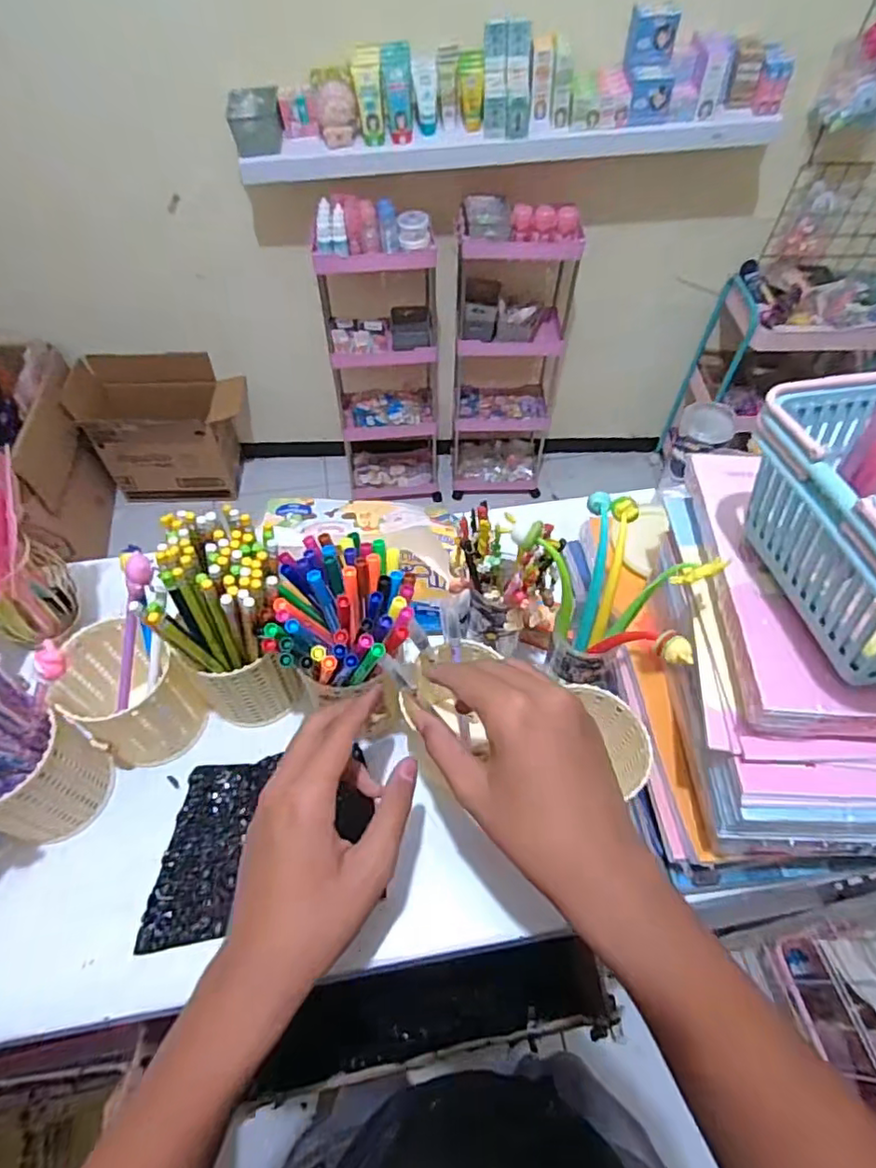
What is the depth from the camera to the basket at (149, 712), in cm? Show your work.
Edges: (67, 639), (190, 749)
Actual size across the line of sight: about 12.9 cm
Size in pixels = sqrt((190 - 67)^2 + (749 - 639)^2) = 165 px
Focal length: about 600 px
Depth = focal length * actual size / size in pixels = 600 * 12.9 / 165 = 46.9 cm
